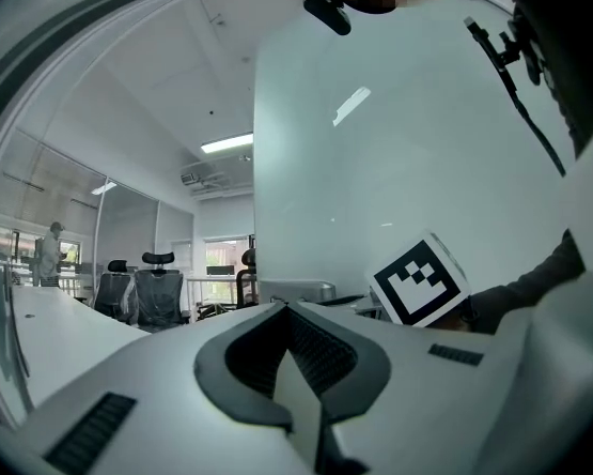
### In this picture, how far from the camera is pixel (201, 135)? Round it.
2.8 metres

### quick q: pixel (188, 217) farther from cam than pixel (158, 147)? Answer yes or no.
Yes

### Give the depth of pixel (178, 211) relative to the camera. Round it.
3.4 metres

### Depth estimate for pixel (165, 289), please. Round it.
1.4 metres

